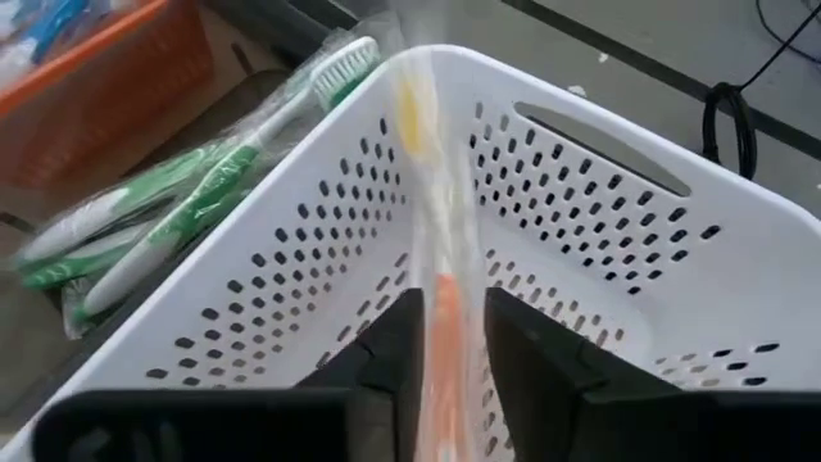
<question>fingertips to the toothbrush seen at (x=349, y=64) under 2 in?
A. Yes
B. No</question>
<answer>B.</answer>
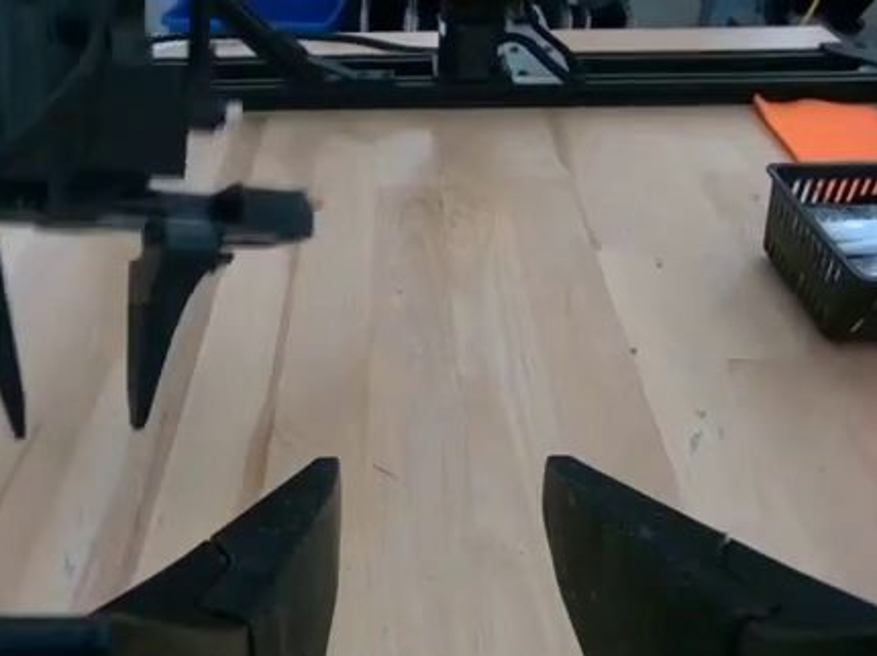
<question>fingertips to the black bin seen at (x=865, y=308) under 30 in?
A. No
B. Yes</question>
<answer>B.</answer>
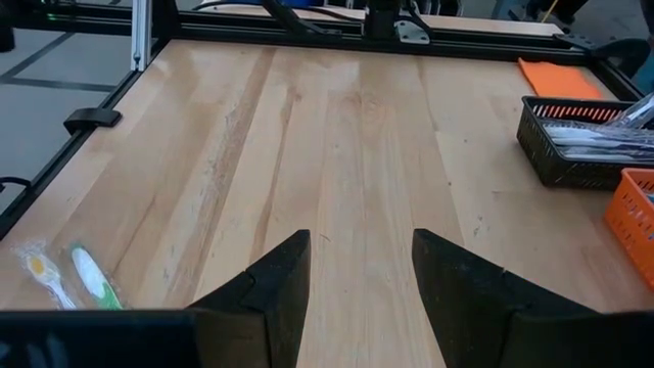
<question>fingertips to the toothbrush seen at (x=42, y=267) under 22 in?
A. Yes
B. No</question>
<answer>A.</answer>
